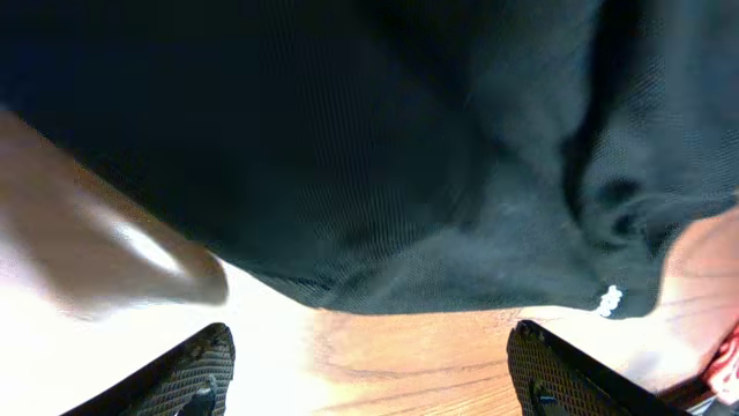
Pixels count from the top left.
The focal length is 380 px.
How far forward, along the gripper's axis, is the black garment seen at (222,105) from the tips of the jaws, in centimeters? 0.7
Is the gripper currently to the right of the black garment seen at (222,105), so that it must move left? Yes
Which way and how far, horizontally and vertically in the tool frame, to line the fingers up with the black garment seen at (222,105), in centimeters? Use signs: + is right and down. (-3.0, -5.8)
